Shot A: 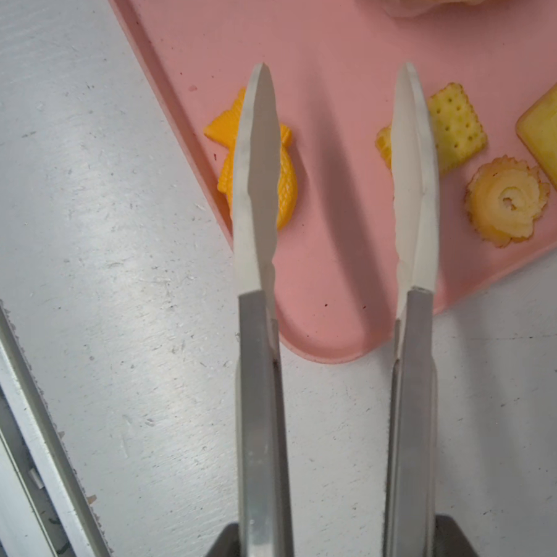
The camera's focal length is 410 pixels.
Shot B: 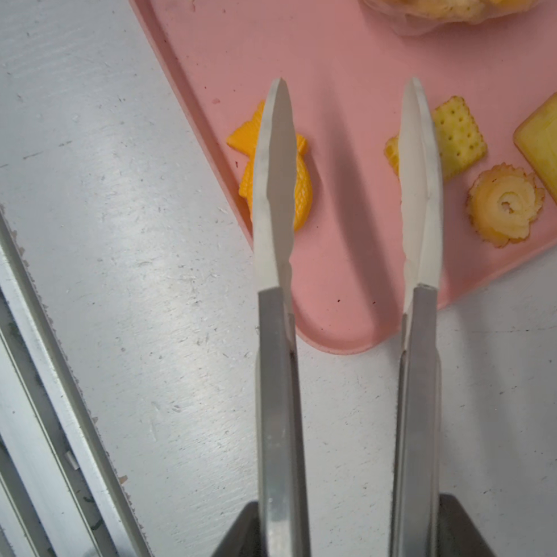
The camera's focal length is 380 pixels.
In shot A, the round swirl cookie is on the right.
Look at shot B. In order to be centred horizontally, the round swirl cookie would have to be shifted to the left.
